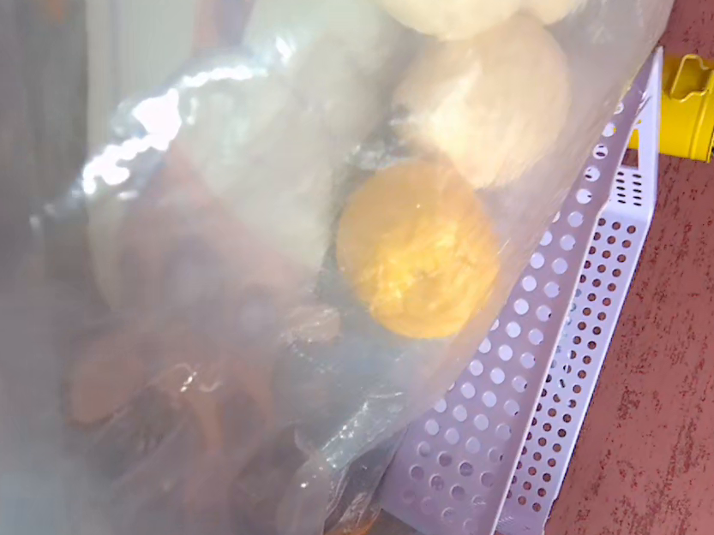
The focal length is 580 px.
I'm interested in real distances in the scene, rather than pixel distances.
A straight line from the spot at pixel <501, 5> to the spot at pixel <469, 234> would be 7.7 centimetres long.
The spot at pixel <584, 304> appears at a camera distance of 57.6 centimetres.
When the spot at pixel <469, 234> and the spot at pixel <564, 282> are compared by camera distance, the farther is the spot at pixel <564, 282>.
Relative to the camera, the spot at pixel <457, 419> sits at a depth of 36.0 centimetres.
Out of the spot at pixel <501, 5> and the spot at pixel <549, 344>, closest to the camera is the spot at pixel <501, 5>.
